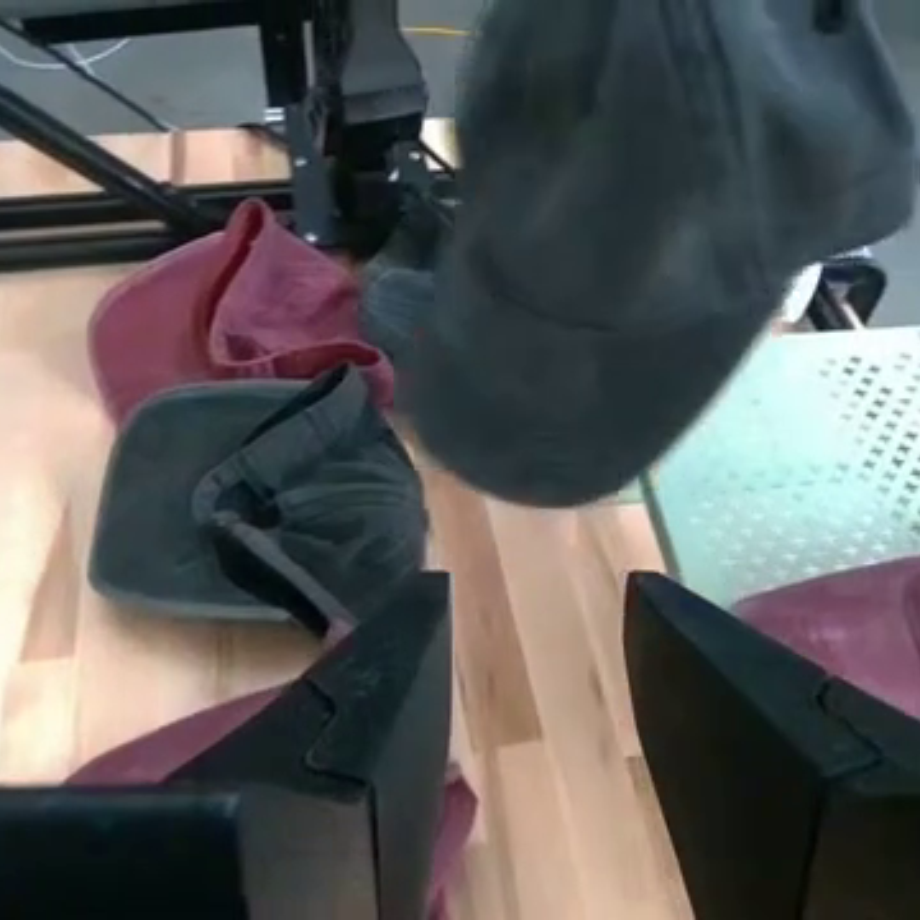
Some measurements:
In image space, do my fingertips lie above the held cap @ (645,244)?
no
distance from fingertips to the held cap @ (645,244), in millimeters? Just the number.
156
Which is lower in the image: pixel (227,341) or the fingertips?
the fingertips
